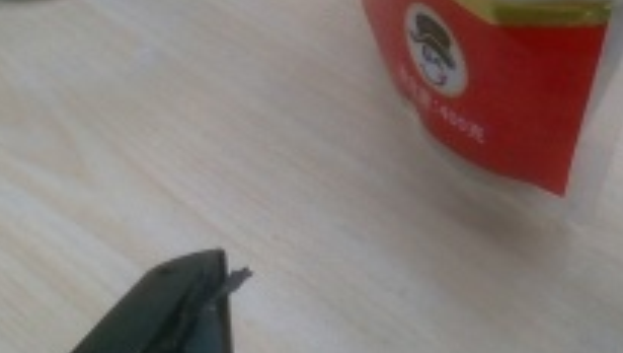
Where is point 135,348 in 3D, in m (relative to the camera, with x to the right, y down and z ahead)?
(-0.018, 0.018, 0.070)

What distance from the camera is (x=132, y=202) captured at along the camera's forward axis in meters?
0.185

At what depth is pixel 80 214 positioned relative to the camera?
18.5cm

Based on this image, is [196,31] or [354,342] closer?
[354,342]

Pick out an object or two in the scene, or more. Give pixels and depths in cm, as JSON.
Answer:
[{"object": "pouch", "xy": [512, 19], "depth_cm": 12.9}]

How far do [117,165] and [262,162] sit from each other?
0.136 ft

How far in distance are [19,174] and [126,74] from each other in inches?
1.77

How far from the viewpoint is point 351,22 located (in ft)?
0.724

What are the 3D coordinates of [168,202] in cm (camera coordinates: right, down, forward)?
(-3.8, 0.7, 18.4)

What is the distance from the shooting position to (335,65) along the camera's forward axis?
20.9 cm

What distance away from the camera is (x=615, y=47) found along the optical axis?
0.127 m

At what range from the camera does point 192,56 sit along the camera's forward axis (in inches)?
8.63

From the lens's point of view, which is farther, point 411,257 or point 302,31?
point 302,31

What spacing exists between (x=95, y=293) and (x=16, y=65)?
0.309 ft

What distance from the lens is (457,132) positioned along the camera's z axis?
0.163 m

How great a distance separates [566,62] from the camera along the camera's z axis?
130 millimetres

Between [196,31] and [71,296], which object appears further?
[196,31]

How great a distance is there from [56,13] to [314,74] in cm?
9.4
